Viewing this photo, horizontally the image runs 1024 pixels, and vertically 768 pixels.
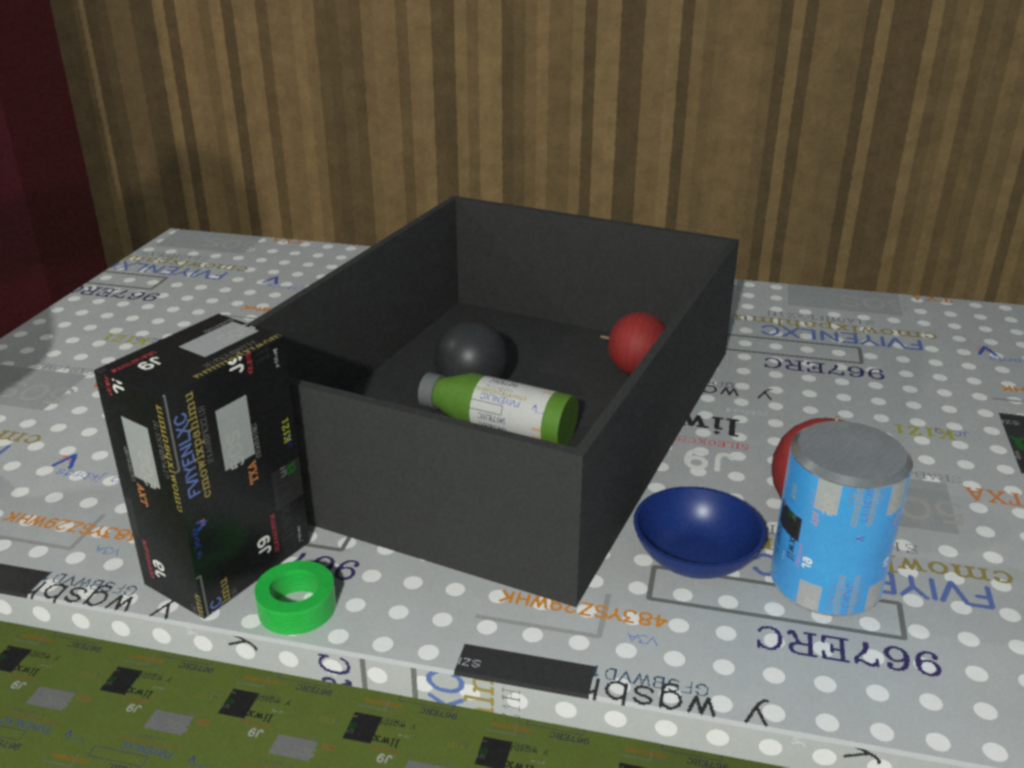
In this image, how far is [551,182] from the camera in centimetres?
315.2

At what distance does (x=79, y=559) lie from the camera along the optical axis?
695mm

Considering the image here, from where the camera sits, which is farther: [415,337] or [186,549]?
[415,337]

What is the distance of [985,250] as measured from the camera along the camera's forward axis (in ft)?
10.362

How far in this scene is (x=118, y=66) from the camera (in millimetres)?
3070

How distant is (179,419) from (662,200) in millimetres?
2736

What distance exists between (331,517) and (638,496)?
0.231 metres

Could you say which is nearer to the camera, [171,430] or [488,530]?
[171,430]

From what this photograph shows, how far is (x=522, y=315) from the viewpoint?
103.9 cm

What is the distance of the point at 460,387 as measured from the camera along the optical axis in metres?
0.821

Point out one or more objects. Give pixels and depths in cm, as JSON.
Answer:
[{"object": "bottle", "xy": [502, 405], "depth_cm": 80.4}]

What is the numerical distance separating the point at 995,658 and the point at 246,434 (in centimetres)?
49.1

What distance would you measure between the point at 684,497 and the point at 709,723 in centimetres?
18.8

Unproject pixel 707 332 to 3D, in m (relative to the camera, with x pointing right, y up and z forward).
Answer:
(0.172, 0.045, 0.863)

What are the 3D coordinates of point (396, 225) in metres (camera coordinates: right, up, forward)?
(-0.384, 0.527, 3.262)

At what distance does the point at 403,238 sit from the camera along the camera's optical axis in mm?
930

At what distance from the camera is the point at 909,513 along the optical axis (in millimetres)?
742

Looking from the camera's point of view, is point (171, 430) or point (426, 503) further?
point (426, 503)
